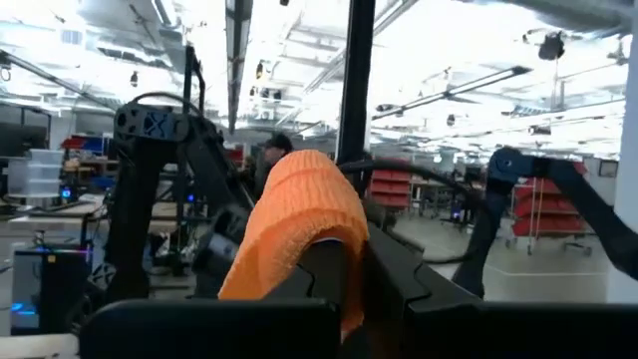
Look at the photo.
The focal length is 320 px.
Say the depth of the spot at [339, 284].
Approx. 0.06 meters.
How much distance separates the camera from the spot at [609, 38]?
Approx. 3.22 meters.
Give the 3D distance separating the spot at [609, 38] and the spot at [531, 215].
Approx. 2.46 meters.
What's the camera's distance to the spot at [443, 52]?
Approx. 4.07 meters.
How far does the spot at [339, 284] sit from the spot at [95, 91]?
Approx. 5.51 meters.
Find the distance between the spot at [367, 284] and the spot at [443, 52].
Approx. 4.59 meters.
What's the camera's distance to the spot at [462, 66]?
Approx. 4.35 meters.
